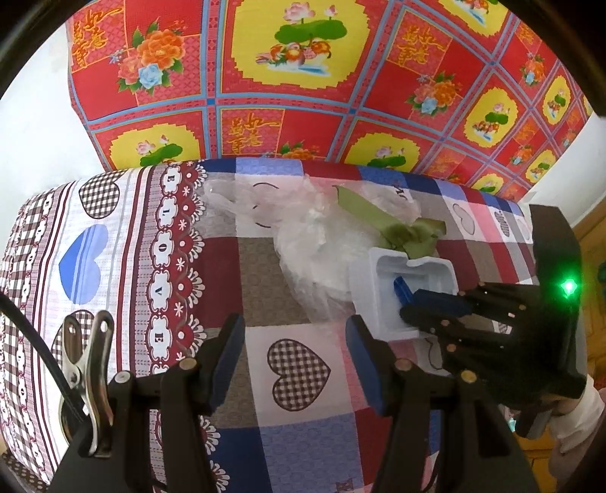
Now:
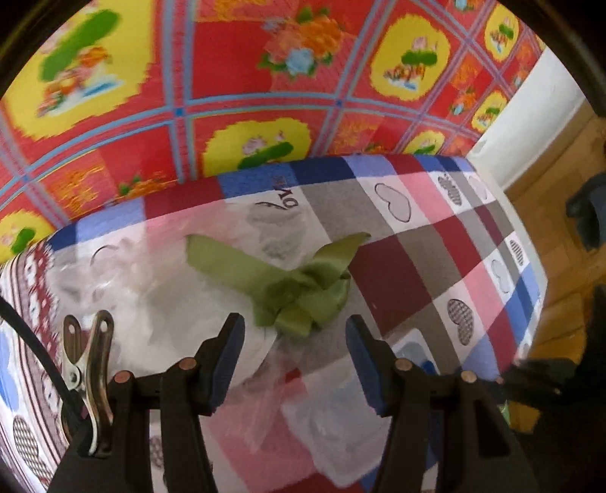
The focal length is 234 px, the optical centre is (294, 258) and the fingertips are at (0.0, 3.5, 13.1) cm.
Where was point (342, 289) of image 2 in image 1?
[430, 245]
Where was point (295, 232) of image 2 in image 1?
[406, 214]
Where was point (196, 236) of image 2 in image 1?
[351, 193]
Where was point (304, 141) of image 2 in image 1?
[413, 159]
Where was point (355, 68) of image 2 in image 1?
[457, 117]
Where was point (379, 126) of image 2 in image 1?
[461, 162]
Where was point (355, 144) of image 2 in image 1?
[443, 171]
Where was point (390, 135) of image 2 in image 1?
[466, 171]
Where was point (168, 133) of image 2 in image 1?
[339, 122]
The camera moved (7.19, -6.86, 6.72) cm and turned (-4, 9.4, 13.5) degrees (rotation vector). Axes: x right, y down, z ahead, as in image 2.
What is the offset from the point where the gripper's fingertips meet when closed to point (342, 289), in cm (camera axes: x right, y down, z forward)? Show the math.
In image 1: (430, 245)
Lens distortion: too large to triangulate
Depth by eye ≈ 16.5 cm
Right of the camera = (x − centre x) × depth / focal length = (342 − 294) × 16.5 / 234 = 3.4 cm
Down from the camera = (y − centre y) × depth / focal length = (289 − 258) × 16.5 / 234 = 2.2 cm
Offset = (right, down, depth) − fingertips = (3.4, 2.2, 16.5) − (0.0, 3.5, 13.1) = (3.4, -1.3, 3.4) cm
Between the fingers? no
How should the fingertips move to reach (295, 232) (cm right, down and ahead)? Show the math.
In image 1: (406, 214)
Lens distortion: too large to triangulate
Depth by eye ≈ 19.2 cm
Right of the camera = (x − centre x) × depth / focal length = (295 − 294) × 19.2 / 234 = 0.1 cm
Down from the camera = (y − centre y) × depth / focal length = (232 − 258) × 19.2 / 234 = -2.1 cm
Offset = (right, down, depth) − fingertips = (0.1, -2.1, 19.2) − (0.0, 3.5, 13.1) = (0.1, -5.6, 6.1) cm
Between the fingers? no
